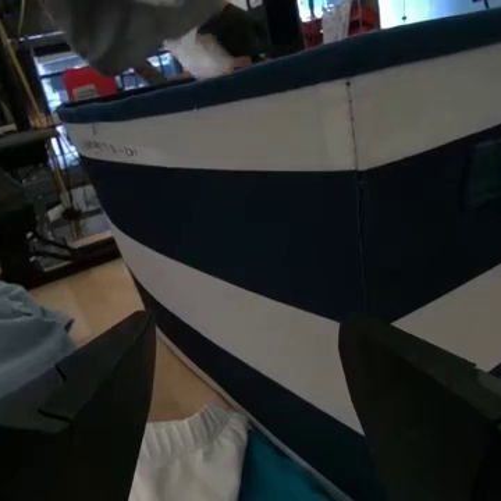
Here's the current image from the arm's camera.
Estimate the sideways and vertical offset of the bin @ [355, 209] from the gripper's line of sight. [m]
The planar move that aligns the end effector with the bin @ [355, 209] is 0.04 meters to the right and 0.02 meters up.
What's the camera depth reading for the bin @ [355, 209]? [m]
In this image, the depth of the bin @ [355, 209] is roughly 0.15 meters.
